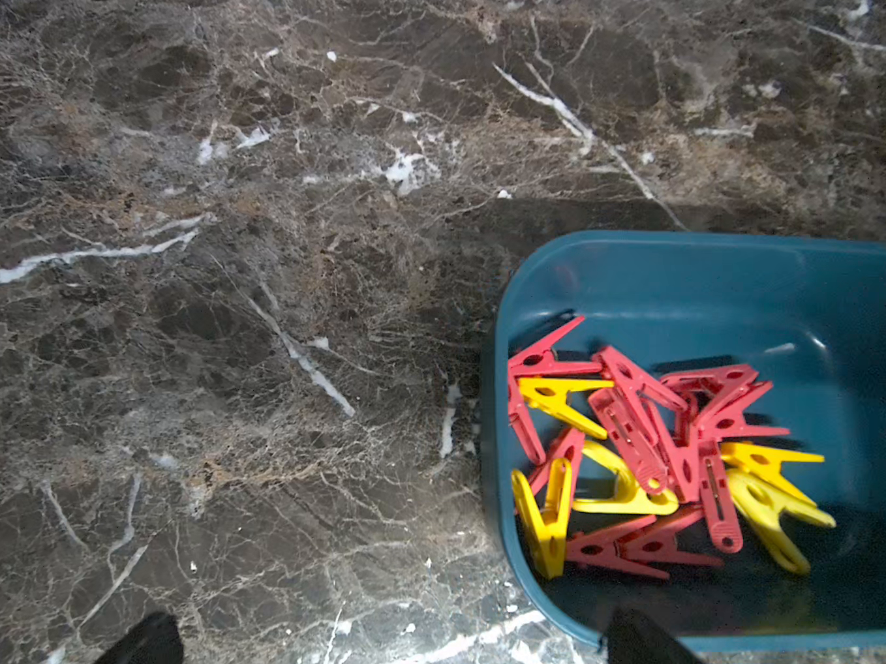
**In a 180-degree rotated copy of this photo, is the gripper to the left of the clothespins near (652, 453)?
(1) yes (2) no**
(2)

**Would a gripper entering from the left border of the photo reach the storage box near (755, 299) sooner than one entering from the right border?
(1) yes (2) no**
(2)

